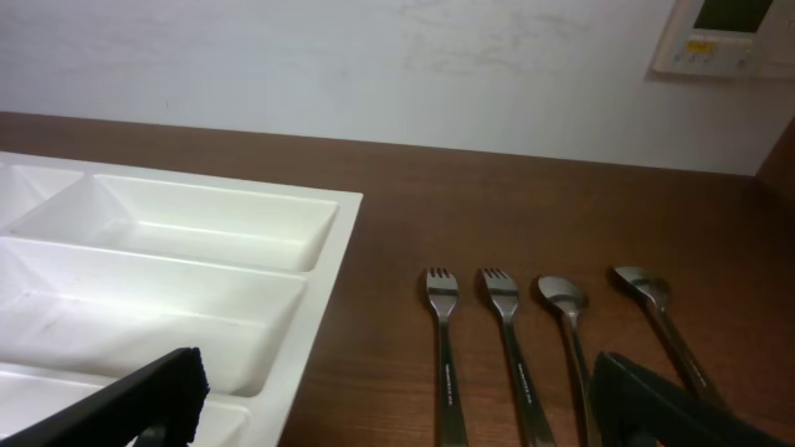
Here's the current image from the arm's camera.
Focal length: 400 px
If the silver utensil at (501,286) tows the metal spoon at (650,287) behind it, which way is the pair heading in the image, left or right? Left.
If a tool sits on the right side of the silver utensil at (501,286) in the camera's view and pushes it sideways, will the silver utensil at (501,286) move away from the gripper? No.
To keep the fork at (440,281) from colliding with the metal spoon at (650,287), which sideways direction in the image should it not be moved, left or right? Right.
